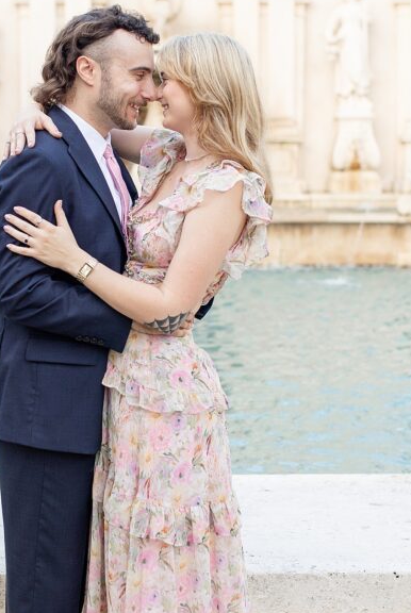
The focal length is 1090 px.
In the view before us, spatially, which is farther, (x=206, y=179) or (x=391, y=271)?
(x=391, y=271)

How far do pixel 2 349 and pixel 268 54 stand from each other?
1419 centimetres

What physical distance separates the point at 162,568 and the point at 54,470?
0.32m

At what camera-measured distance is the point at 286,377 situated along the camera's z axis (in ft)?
22.3

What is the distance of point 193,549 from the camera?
241 cm

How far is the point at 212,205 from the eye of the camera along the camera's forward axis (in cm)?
236

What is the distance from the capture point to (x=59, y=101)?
2572 millimetres

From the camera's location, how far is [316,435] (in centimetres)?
555

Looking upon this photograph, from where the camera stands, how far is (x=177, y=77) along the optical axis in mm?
2337

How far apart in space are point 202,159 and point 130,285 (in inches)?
13.3

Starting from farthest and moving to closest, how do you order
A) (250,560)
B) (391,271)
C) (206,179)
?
(391,271) > (250,560) > (206,179)

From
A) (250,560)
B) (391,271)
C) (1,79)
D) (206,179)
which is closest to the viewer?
(206,179)

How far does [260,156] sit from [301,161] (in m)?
14.1

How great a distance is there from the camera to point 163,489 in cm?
239

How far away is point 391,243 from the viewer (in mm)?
13278

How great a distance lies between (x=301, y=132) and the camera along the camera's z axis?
53.3ft

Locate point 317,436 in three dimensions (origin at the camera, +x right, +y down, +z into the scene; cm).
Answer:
(56, 66, 554)

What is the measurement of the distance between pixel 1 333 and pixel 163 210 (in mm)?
470

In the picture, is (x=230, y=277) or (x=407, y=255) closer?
(x=230, y=277)

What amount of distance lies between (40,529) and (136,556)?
0.80 feet

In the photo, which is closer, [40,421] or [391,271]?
[40,421]

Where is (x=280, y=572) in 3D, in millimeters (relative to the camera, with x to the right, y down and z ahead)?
(195, 693, 2866)

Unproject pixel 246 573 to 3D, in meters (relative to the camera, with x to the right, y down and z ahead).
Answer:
(0.10, 0.65, 2.66)
